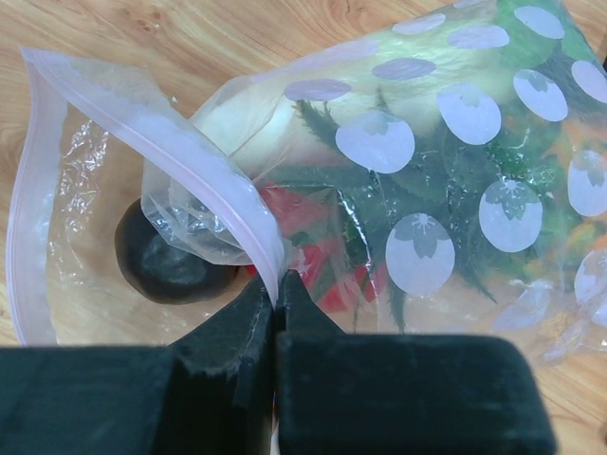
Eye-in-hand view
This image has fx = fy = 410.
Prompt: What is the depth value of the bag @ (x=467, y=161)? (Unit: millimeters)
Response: roughly 142 mm

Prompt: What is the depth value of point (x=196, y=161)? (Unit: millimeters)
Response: roughly 114 mm

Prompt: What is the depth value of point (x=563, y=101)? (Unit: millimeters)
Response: roughly 161 mm

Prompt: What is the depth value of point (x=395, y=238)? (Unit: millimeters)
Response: roughly 134 mm

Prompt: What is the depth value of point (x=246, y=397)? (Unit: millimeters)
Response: roughly 63 mm

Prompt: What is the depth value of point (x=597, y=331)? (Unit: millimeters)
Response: roughly 189 mm

